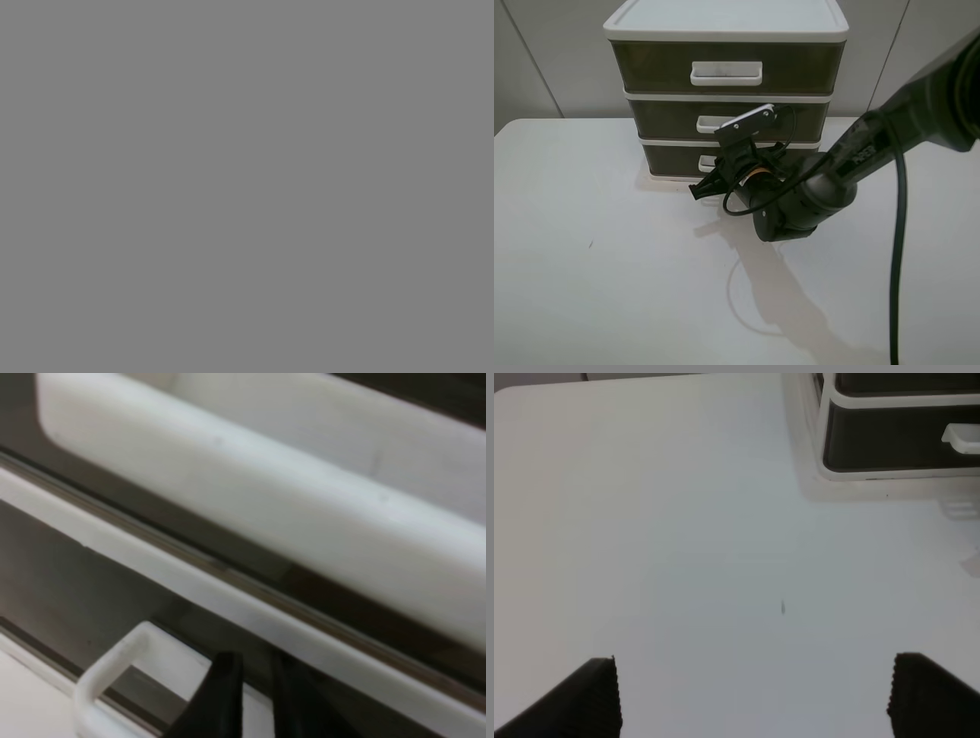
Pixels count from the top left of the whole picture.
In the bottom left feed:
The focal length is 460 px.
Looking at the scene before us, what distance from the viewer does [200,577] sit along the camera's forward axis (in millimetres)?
110

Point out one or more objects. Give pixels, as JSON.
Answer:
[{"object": "bottom handle", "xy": [114, 666]}]

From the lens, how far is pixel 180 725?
8.3 centimetres

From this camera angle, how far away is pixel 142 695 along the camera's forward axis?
17.9 centimetres

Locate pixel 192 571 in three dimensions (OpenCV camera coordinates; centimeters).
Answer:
(-1.3, 0.4, 11.1)

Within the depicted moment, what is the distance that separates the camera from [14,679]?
19.5 centimetres

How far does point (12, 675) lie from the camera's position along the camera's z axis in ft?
0.642

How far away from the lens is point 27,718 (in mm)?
183

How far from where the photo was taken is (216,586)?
4.30 inches

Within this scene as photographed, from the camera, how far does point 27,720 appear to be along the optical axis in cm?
18.3

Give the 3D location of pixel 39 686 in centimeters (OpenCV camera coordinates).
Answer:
(-8.6, 5.5, 19.5)
